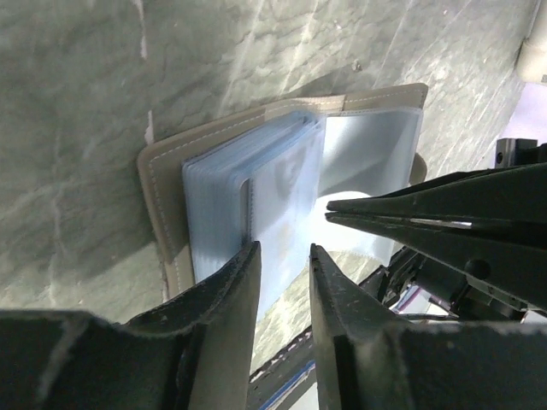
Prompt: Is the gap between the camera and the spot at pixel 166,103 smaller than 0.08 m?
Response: no

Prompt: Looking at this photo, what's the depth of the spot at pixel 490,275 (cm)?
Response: 12.9 cm

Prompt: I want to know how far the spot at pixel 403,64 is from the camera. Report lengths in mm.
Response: 228 mm

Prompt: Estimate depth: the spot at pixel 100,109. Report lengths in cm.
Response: 11.2 cm

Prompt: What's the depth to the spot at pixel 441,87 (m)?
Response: 0.290 m

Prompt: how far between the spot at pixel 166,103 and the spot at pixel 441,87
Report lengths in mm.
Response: 246 mm

